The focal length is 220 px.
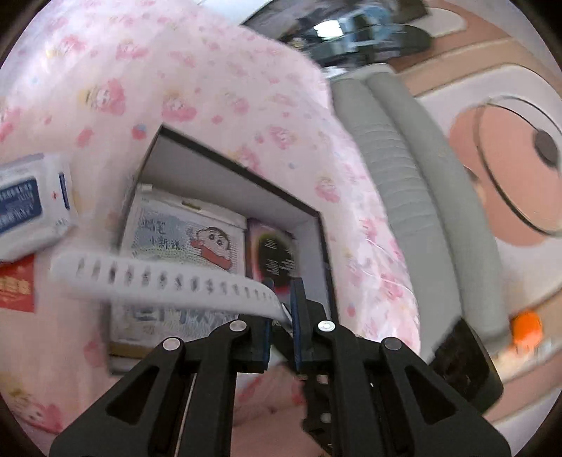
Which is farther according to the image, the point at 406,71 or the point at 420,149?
the point at 406,71

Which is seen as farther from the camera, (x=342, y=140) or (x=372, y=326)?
(x=342, y=140)

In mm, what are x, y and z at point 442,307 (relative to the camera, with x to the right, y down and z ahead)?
(589, 271, 571)

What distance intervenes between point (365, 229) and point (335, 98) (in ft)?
2.46

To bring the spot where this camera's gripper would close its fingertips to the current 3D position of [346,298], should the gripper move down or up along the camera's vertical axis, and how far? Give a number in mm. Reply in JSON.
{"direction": "down", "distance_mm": 99}

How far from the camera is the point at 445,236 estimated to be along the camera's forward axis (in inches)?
25.10

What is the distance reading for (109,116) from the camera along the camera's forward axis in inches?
7.65

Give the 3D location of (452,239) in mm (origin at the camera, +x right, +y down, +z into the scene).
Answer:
(666, 31, 626)

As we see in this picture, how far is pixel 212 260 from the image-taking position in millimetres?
234

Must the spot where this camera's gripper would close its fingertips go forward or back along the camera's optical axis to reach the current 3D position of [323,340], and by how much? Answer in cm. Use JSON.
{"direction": "back", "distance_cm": 5.8}

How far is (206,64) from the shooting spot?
15.74 inches

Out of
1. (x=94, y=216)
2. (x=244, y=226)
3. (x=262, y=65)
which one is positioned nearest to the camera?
(x=94, y=216)

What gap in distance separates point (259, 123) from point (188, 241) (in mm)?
369

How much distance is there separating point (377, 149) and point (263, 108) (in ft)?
1.71

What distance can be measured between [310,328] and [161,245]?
0.18 meters

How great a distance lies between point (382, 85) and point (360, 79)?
14.1cm

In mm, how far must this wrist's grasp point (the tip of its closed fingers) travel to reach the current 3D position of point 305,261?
228

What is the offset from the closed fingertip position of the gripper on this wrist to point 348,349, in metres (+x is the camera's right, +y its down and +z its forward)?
(0.025, 0.006, -0.067)

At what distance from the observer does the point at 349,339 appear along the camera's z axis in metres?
0.07

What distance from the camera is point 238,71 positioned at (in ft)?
1.65

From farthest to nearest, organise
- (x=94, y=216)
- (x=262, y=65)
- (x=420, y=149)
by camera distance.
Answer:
(x=420, y=149)
(x=262, y=65)
(x=94, y=216)

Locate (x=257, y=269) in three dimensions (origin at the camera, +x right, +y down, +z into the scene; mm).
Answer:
(-26, 51, 282)

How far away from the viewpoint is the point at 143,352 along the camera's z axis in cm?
14.2

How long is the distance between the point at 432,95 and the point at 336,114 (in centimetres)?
66.9

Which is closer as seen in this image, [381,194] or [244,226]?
[244,226]

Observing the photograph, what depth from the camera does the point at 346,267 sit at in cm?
44.1

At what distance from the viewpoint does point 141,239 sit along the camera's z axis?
0.18 metres
